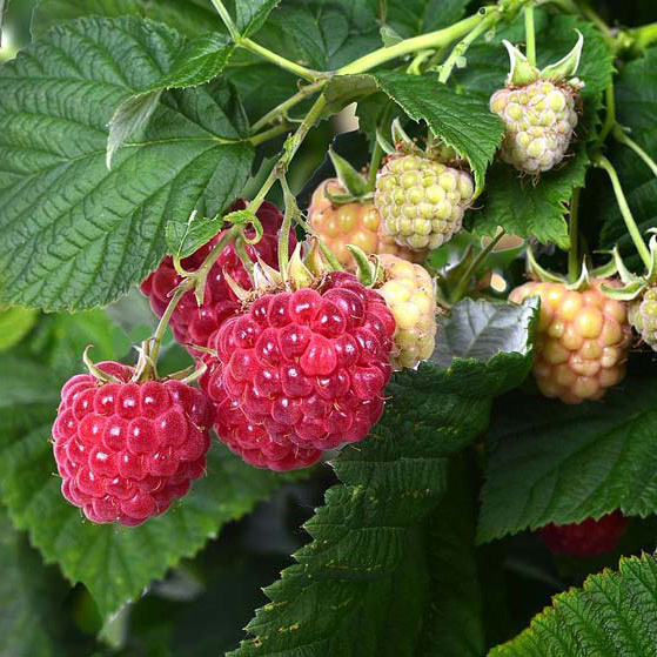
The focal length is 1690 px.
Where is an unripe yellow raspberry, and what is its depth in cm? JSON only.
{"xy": [577, 340], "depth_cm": 23.7}
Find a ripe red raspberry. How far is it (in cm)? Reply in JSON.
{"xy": [300, 373], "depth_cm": 20.7}
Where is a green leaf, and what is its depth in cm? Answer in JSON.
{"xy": [178, 78], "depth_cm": 22.1}
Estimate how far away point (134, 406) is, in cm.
21.8
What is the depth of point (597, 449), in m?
0.253
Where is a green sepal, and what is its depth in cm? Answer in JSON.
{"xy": [565, 64], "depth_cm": 23.3}
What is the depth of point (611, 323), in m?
0.236
